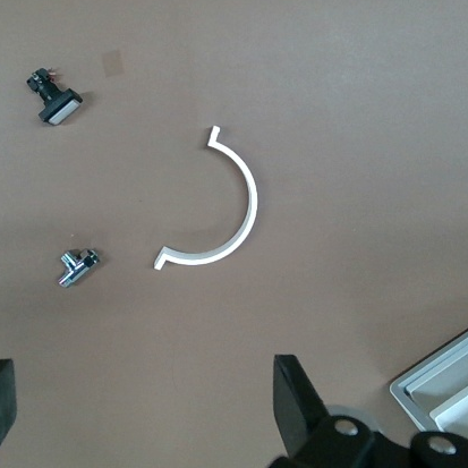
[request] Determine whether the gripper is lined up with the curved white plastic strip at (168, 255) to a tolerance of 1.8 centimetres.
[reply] no
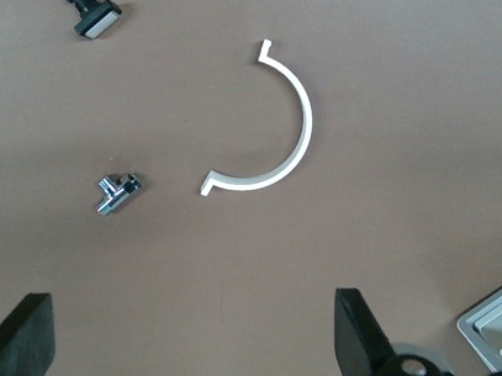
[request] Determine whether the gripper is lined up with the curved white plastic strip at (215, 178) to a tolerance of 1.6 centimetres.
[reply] no
